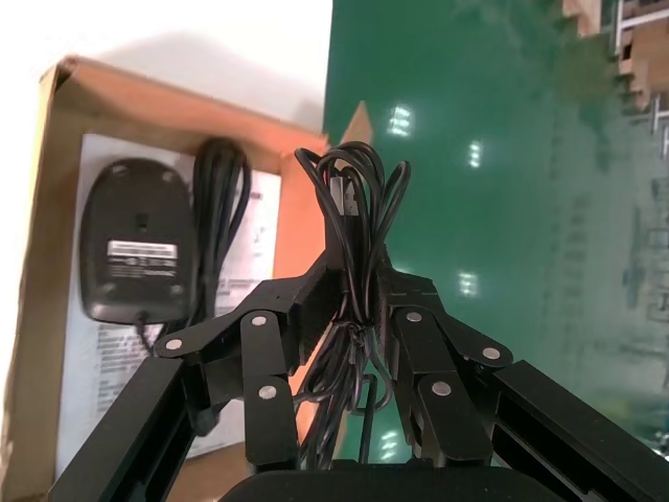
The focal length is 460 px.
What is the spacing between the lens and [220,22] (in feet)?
1.054

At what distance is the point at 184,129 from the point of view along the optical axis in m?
0.300

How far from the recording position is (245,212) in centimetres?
35.1

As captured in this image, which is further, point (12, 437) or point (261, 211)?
point (261, 211)

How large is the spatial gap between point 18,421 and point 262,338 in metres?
0.231

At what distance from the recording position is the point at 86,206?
0.265m

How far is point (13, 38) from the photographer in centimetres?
24.0

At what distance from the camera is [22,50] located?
24.3 centimetres

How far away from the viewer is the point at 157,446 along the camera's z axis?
85mm

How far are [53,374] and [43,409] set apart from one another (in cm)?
2.0

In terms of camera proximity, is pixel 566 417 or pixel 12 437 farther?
pixel 12 437

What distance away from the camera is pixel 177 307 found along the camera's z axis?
0.290m

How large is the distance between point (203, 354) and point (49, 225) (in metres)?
0.208

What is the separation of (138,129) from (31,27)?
74mm

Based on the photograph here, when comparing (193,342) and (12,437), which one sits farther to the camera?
(12,437)

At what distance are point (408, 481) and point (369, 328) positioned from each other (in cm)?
7.8

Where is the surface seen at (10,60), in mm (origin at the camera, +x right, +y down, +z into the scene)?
(-174, -102, 240)

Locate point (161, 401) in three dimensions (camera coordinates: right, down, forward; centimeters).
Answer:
(-3.3, 2.9, 8.6)

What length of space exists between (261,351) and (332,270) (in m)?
0.048

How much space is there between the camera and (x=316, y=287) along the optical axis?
12.8cm

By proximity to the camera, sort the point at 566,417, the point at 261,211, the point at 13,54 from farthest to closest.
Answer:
the point at 261,211, the point at 13,54, the point at 566,417

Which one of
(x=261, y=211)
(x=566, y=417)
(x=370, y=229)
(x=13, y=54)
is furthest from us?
(x=261, y=211)

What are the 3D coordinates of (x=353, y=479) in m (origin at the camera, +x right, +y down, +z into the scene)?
(0.003, 0.033, 0.065)
